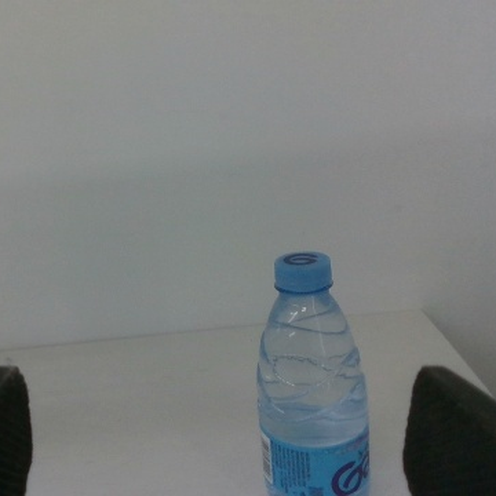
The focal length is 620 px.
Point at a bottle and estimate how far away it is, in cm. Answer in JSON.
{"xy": [310, 376], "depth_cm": 35.0}
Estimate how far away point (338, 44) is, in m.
0.571
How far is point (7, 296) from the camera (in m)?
0.662
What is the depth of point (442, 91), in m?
0.584
